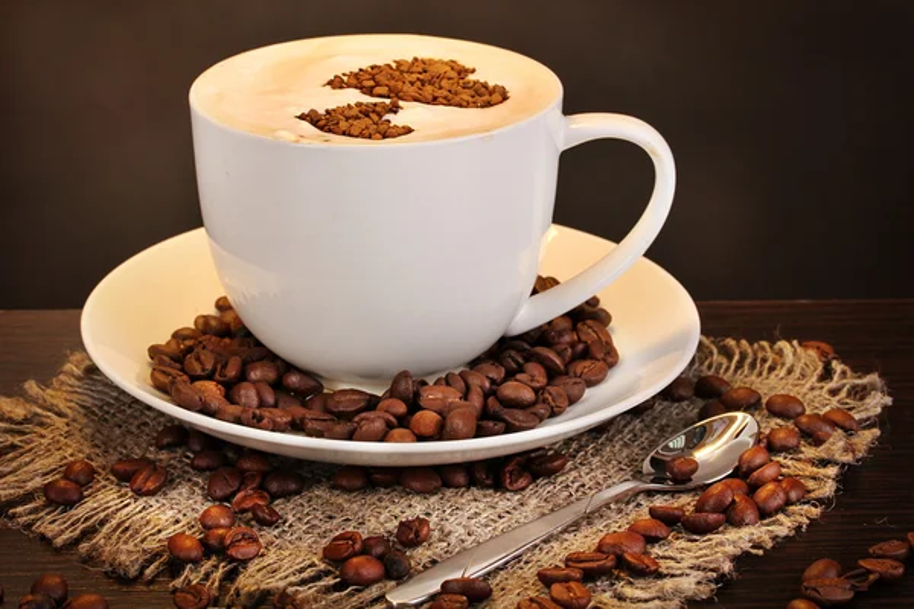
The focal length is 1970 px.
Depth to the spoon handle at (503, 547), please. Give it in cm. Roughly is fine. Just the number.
45
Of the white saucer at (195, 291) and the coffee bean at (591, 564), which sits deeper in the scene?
white saucer
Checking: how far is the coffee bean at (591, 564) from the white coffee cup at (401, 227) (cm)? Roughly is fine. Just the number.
9
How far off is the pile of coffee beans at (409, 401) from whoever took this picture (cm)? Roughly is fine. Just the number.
48
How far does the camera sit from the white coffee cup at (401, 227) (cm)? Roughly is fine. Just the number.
46
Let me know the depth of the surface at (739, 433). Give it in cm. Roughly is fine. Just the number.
49
